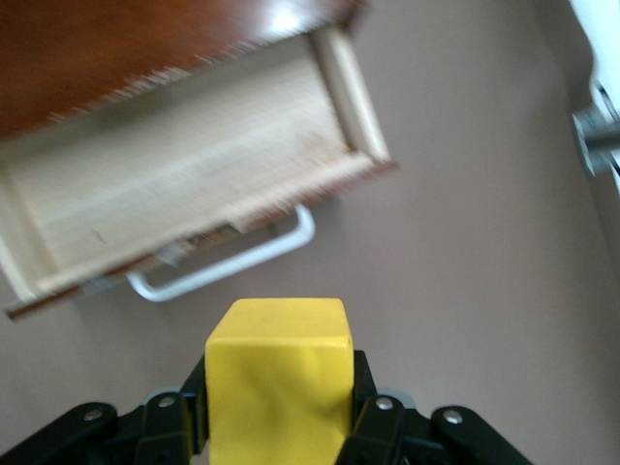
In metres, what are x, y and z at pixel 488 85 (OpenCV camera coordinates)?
(0.242, -0.203, 0.510)

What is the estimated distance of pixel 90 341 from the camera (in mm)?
472

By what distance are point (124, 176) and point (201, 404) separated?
277 mm

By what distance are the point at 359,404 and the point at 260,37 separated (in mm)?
250

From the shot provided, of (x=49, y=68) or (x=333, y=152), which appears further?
(x=333, y=152)

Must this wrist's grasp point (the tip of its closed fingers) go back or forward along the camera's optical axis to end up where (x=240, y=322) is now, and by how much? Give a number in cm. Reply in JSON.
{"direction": "back", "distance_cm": 2.1}

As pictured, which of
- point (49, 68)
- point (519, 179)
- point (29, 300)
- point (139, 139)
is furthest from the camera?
point (519, 179)

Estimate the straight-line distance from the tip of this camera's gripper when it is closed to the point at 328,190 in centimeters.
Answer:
17.2

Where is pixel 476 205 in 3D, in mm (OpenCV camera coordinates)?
(229, -39, 522)

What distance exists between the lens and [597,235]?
0.550 metres

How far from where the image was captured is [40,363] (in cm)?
46.6

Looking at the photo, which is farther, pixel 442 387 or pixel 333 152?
pixel 442 387

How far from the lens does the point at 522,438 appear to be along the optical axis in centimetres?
56.3

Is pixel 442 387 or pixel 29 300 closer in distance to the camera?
pixel 29 300

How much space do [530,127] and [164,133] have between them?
481 millimetres

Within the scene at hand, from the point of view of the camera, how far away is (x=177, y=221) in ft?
1.168

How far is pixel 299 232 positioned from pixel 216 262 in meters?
0.185

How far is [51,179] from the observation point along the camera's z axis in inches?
13.28

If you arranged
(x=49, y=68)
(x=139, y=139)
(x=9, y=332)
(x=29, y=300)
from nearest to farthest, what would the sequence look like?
(x=49, y=68) → (x=29, y=300) → (x=139, y=139) → (x=9, y=332)

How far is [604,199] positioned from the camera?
1.774 feet

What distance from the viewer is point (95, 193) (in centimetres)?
34.3

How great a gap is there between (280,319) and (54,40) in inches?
9.90

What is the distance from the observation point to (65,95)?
0.830 ft

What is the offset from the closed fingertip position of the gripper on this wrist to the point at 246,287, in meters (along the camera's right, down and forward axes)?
(-0.076, 0.010, 0.328)

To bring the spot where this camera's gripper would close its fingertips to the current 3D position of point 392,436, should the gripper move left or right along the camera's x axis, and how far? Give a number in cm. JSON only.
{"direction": "right", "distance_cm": 3.2}

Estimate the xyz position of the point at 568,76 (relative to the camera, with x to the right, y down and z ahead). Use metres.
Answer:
(0.360, -0.223, 0.523)

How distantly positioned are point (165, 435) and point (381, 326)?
0.449m
